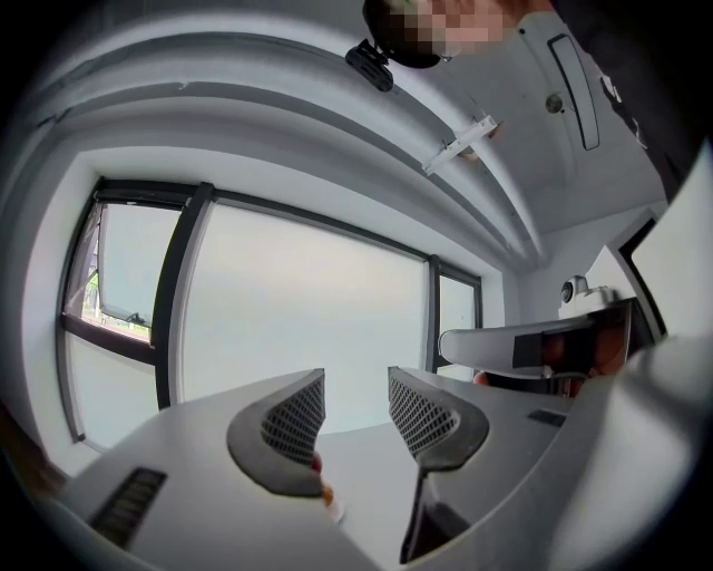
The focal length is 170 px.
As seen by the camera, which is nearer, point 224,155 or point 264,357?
point 224,155

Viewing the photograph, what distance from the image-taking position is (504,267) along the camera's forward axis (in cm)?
155.3

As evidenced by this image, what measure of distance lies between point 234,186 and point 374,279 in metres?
0.97

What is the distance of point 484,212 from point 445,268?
55.3cm

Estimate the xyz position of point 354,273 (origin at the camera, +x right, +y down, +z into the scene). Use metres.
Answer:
(-0.008, -0.073, 1.046)

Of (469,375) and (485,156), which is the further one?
(469,375)

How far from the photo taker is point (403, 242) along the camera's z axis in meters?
1.16

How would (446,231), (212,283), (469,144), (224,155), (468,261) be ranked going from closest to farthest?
1. (224,155)
2. (469,144)
3. (212,283)
4. (446,231)
5. (468,261)

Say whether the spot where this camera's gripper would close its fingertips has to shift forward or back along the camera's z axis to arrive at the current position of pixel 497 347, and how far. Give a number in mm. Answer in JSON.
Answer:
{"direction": "back", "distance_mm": 31}

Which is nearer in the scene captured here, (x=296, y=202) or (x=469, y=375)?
(x=296, y=202)

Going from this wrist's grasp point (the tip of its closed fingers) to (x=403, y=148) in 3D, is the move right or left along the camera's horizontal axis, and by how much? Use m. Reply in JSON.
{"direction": "right", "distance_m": 0.213}

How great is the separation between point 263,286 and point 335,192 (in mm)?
578

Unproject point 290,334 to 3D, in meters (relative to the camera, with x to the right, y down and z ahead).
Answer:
(-0.340, 0.251, 0.819)

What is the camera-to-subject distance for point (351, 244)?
106.2 centimetres

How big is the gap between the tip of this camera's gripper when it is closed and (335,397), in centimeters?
98.6

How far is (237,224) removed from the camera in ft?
2.47

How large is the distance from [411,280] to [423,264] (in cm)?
20.4

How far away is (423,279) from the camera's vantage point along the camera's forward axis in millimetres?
1337

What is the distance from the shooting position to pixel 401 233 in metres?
1.04

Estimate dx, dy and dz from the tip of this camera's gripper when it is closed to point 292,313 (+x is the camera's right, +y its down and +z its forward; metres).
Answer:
(-0.340, 0.095, 0.730)

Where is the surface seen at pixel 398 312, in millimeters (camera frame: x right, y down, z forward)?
(301, 195, 1169)

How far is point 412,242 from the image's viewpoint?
1144mm

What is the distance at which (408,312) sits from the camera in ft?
3.99

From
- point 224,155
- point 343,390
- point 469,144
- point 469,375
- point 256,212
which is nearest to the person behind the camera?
point 224,155

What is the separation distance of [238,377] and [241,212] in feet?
2.80

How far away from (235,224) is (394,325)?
1.15 meters

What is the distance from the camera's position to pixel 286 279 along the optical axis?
849 mm
